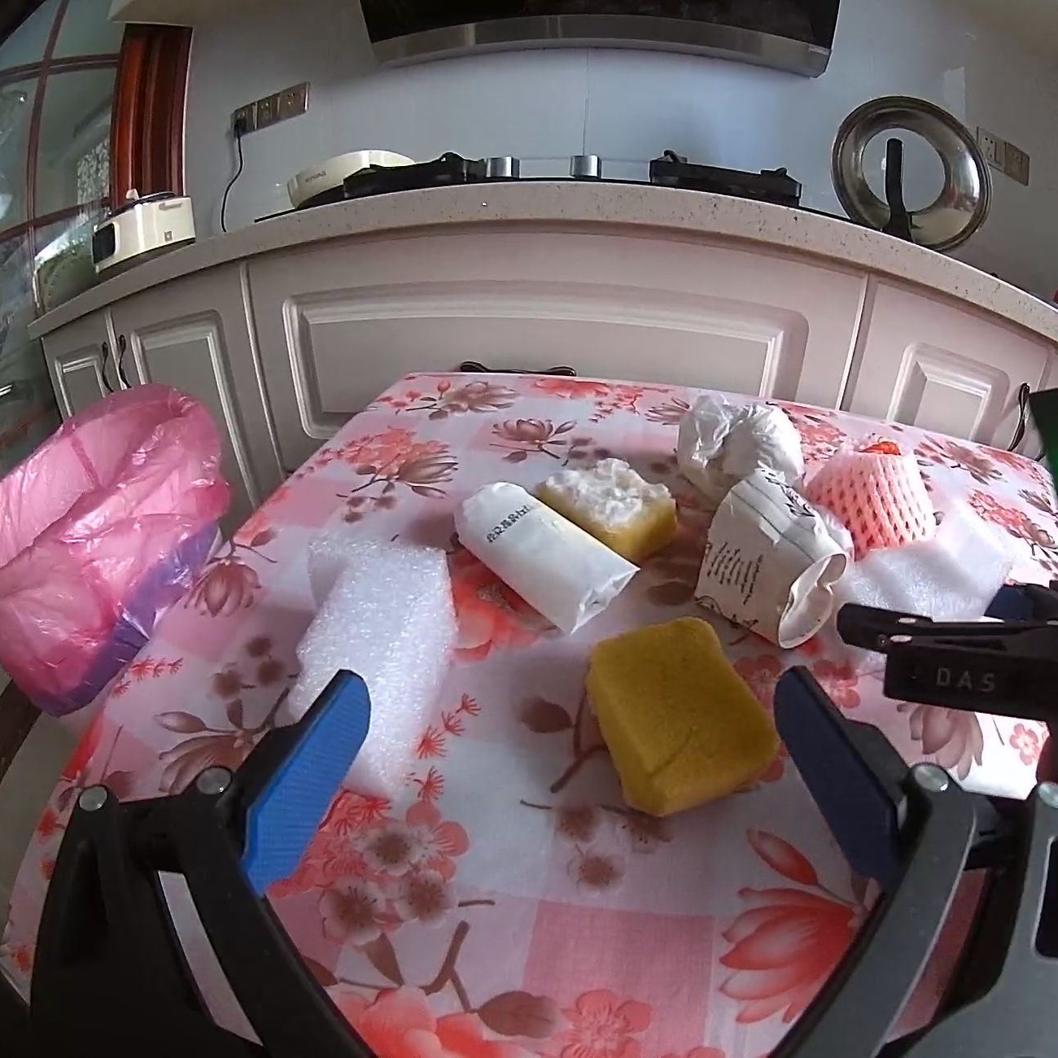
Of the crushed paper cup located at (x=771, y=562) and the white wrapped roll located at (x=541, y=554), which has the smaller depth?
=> The crushed paper cup.
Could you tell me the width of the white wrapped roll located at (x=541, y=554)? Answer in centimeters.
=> ~4.2 centimeters.
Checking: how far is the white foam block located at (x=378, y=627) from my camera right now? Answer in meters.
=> ~0.154 meters.
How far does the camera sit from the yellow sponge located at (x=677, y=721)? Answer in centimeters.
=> ~15.1 centimeters.
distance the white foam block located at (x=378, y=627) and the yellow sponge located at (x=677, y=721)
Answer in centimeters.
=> ~10.1 centimeters.
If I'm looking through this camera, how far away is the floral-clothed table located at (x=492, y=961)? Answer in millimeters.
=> ~109 millimeters.
